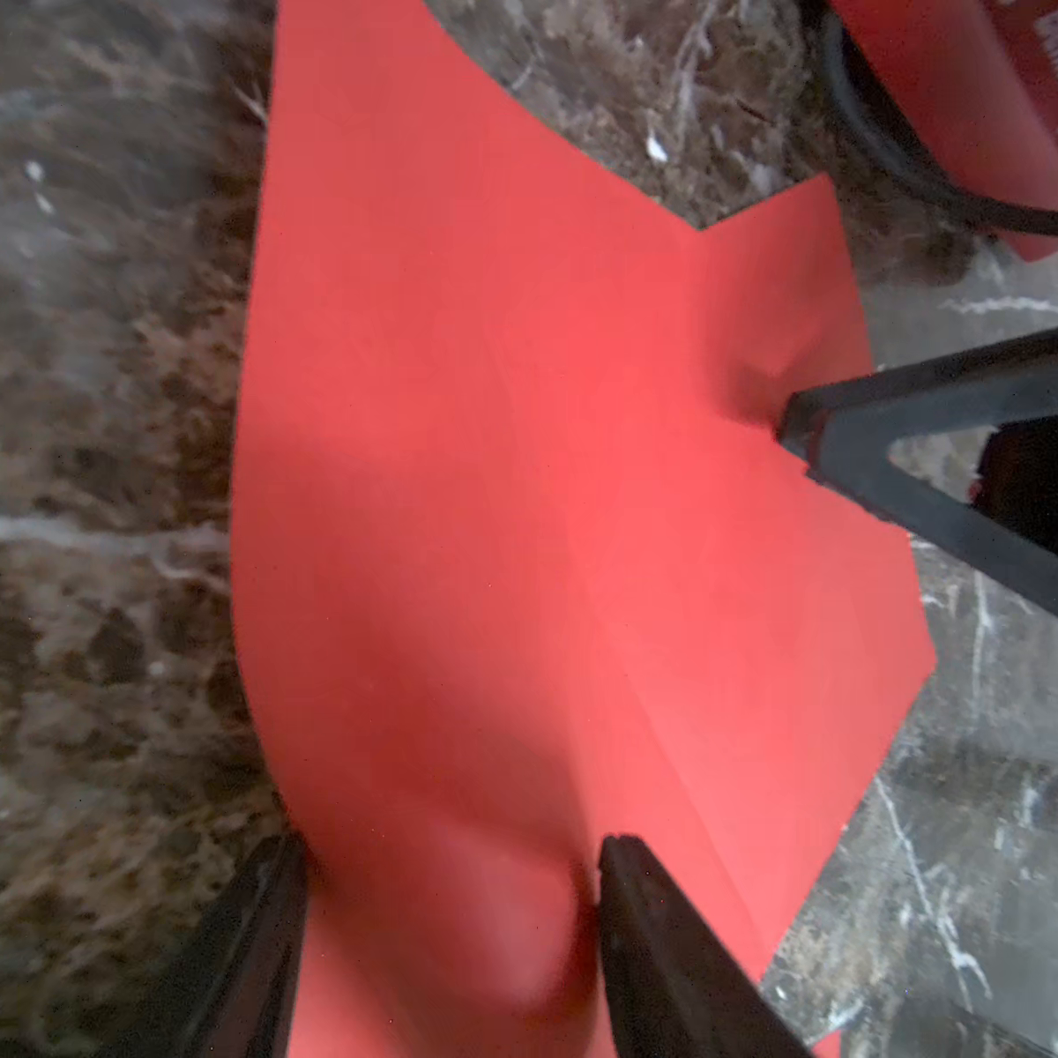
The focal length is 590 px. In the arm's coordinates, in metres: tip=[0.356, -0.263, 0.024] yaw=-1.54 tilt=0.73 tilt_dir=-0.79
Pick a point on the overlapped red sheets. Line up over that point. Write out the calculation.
Overlapped red sheets: at (523, 460)
Where the gripper would land: (399, 821)
Error right in the picture ≈ 0.023 m
Error up in the picture ≈ 0.062 m
Picture right, in the arm's axes = (cos(yaw), sin(yaw)) = (cos(-1.54), sin(-1.54)) = (0.031, -1.000)
Picture up, in the arm's axes = (-sin(yaw), cos(yaw)) = (1.000, 0.031)
Move = error right * picture right + error up * picture up = 0.023 * (0.031, -1.000) + 0.062 * (1.000, 0.031) = (0.063, -0.021) m
Goal = tip + move = (0.356, -0.263) + (0.063, -0.021) = (0.419, -0.284) m
Length of the move = sqrt(0.063^2 + (-0.021)^2) = 0.066 m
Lined up before the move (within 0.02 m)? 0.066 >= 0.02, so no
